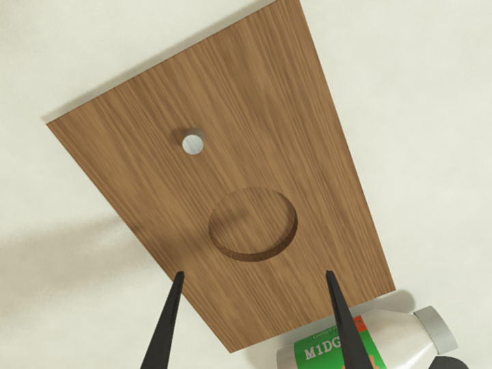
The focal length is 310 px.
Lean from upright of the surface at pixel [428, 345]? approx. 47 degrees
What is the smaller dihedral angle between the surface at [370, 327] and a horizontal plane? approx. 86 degrees
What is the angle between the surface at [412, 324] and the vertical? approx. 2 degrees
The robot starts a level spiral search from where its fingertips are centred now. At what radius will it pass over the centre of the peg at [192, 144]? approx. 57 mm
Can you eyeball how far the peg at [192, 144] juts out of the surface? approx. 13 mm
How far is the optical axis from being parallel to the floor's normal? approx. 27 degrees
